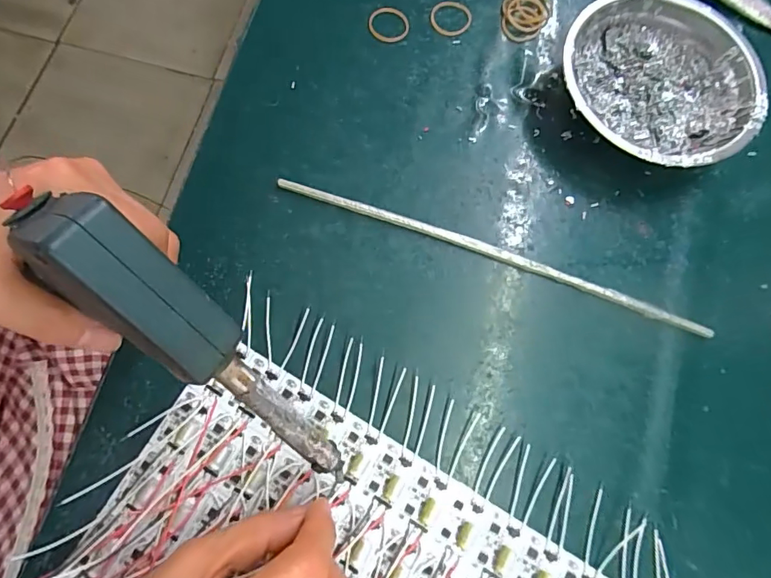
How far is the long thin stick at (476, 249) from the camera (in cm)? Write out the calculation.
Opposite edges: (279, 178), (712, 331)
Actual size: about 28.9 cm
Apparent size = sqrt((712 - 279)^2 + (331 - 178)^2) = 459 px
Focal length: about 480 px
Depth = focal length * actual size / apparent size = 480 * 28.9 / 459 = 30.2 cm
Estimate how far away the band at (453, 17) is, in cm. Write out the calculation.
Opposite edges: (429, 20), (472, 20)
Actual size: about 3.2 cm
Apparent size = 472 - 429 = 43 px
Depth = focal length * actual size / apparent size = 480 * 3.2 / 43 = 35.7 cm
